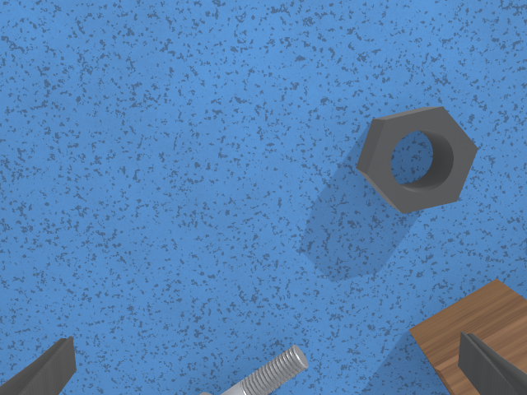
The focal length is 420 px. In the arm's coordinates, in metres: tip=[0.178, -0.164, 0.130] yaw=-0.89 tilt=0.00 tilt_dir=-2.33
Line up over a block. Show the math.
Block: pixel (482, 318)
Going straight down, the gripper lands at: (265, 281)
Error right in the image ≈ 0.076 m
Error up in the image ≈ -0.008 m
Image right, in the arm's axes = (cos(yaw), sin(yaw)) = (cos(-0.89), sin(-0.89)) = (0.629, -0.777)
Image up, in the arm's axes = (-sin(yaw), cos(yaw)) = (0.777, 0.629)
Move = error right × image right + error up × image up = 0.076 × (0.629, -0.777) + (-0.008) × (0.777, 0.629) = (0.042, -0.064) m
Goal = tip + move = (0.178, -0.164) + (0.042, -0.064) = (0.220, -0.228) m
Length of the move = √(0.042² + (-0.064)²) = 0.077 m
Already lined up (within 0.02 m)? 0.077 ≥ 0.02, so no
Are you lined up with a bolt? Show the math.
Bolt: pixel (271, 374)
Going straight down, the gripper lands at: (265, 281)
Error right in the image ≈ 0.001 m
Error up in the image ≈ -0.032 m
Image right, in the arm's axes = (cos(yaw), sin(yaw)) = (cos(-0.89), sin(-0.89)) = (0.629, -0.777)
Image up, in the arm's axes = (-sin(yaw), cos(yaw)) = (0.777, 0.629)
Move = error right × image right + error up × image up = 0.001 × (0.629, -0.777) + (-0.032) × (0.777, 0.629) = (-0.024, -0.021) m
Goal = tip + move = (0.178, -0.164) + (-0.024, -0.021) = (0.154, -0.185) m
Length of the move = √((-0.024)² + (-0.021)²) = 0.032 m
Lined up (within 0.02 m)? 0.032 ≥ 0.02, so no
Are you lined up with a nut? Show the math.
Nut: pixel (440, 170)
Going straight down, the gripper lands at: (265, 281)
Error right in the image ≈ 0.061 m
Error up in the image ≈ 0.044 m
Image right, in the arm's axes = (cos(yaw), sin(yaw)) = (cos(-0.89), sin(-0.89)) = (0.629, -0.777)
Image up, in the arm's axes = (-sin(yaw), cos(yaw)) = (0.777, 0.629)
Move = error right × image right + error up × image up = 0.061 × (0.629, -0.777) + 0.044 × (0.777, 0.629) = (0.073, -0.020) m
Goal = tip + move = (0.178, -0.164) + (0.073, -0.020) = (0.251, -0.184) m
Length of the move = √(0.073² + (-0.020)²) = 0.076 m
Lined up (within 0.02 m)? 0.076 ≥ 0.02, so no
